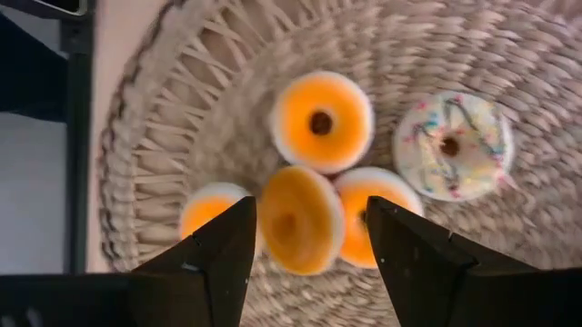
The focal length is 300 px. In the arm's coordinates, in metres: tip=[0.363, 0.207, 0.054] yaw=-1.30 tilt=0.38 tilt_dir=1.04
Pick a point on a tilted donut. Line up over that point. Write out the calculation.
Tilted donut: at (300, 218)
Where the gripper would land: (325, 200)
Offset right in the image ≈ -0.011 m
Offset up in the image ≈ -0.008 m
Image right, in the arm's axes = (cos(yaw), sin(yaw)) = (cos(-1.30), sin(-1.30)) = (0.267, -0.964)
Image up, in the arm's axes = (-sin(yaw), cos(yaw)) = (0.964, 0.267)
Move = offset right × image right + offset up × image up = -0.011 × (0.267, -0.964) + (-0.008) × (0.964, 0.267) = (-0.011, 0.008) m
Goal = tip + move = (0.363, 0.207) + (-0.011, 0.008) = (0.352, 0.215) m
Length of the move = √((-0.011)² + 0.008²) = 0.014 m
Lined up to begin with (within 0.02 m)? 0.014 < 0.02, so yes
